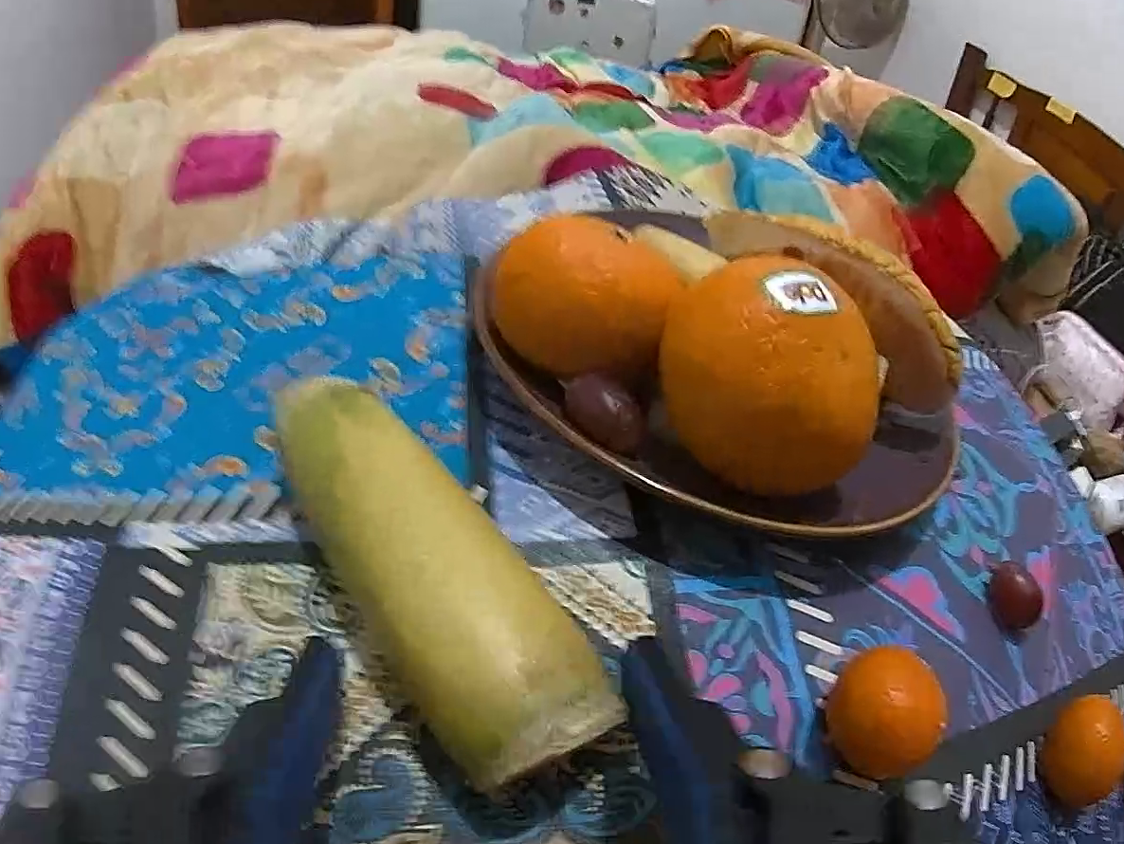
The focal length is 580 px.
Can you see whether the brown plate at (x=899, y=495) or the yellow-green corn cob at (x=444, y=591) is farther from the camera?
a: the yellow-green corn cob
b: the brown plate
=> b
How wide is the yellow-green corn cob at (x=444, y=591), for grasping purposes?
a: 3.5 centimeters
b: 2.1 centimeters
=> a
